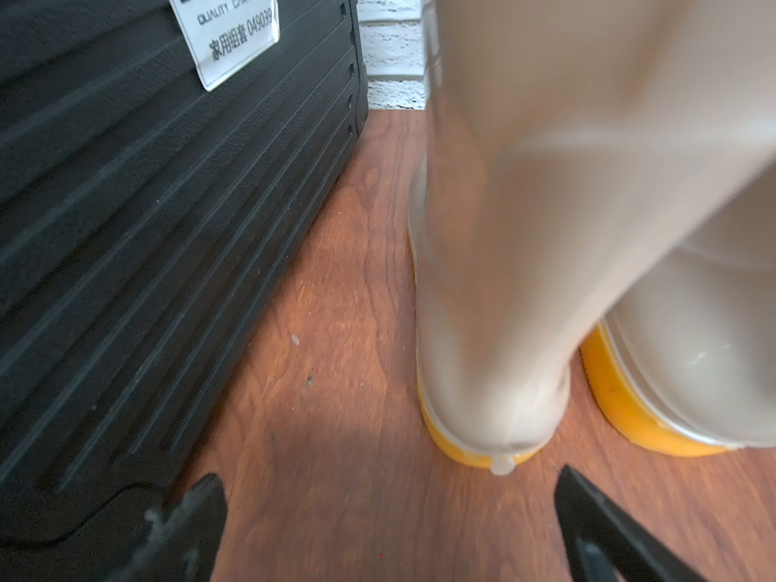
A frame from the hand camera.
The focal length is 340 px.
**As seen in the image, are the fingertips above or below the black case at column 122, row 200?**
below

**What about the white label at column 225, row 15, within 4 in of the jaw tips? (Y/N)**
N

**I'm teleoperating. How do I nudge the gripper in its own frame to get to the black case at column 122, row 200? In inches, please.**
3.2 in to the left, then 2.6 in up, then 1.6 in forward

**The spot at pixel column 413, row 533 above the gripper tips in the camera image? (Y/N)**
N

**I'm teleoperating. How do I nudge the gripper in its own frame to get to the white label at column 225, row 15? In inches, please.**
2.5 in to the left, then 4.7 in up, then 3.9 in forward

